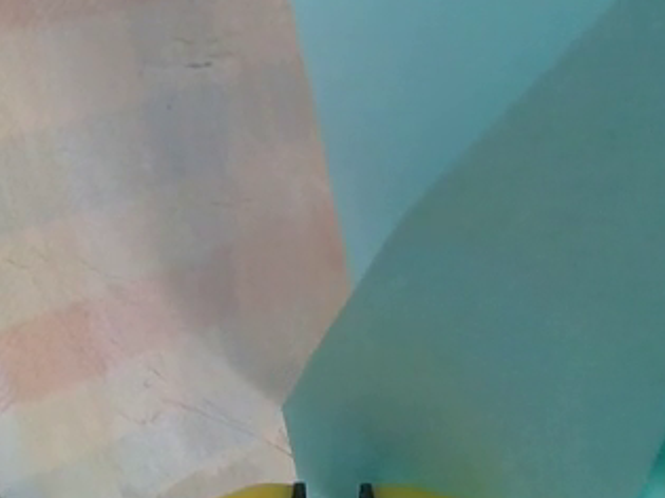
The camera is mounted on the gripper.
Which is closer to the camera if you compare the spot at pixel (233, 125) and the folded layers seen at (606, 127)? The folded layers seen at (606, 127)
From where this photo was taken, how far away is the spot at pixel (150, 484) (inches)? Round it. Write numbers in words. Ten inches
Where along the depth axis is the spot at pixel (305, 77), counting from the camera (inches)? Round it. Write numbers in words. Five inches
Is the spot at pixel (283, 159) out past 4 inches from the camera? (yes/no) Yes
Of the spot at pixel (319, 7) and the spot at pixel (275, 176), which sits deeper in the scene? The spot at pixel (275, 176)
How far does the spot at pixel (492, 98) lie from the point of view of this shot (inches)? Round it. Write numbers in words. Four inches
